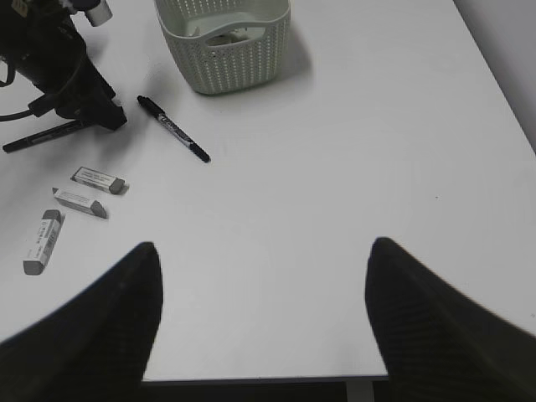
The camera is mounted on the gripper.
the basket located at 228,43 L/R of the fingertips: left
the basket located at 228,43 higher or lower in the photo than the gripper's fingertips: higher
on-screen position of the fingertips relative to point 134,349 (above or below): above
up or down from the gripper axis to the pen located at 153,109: down
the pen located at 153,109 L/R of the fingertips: left
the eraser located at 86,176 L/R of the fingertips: left
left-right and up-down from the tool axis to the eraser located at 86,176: 18.2 cm to the left, then 9.8 cm down
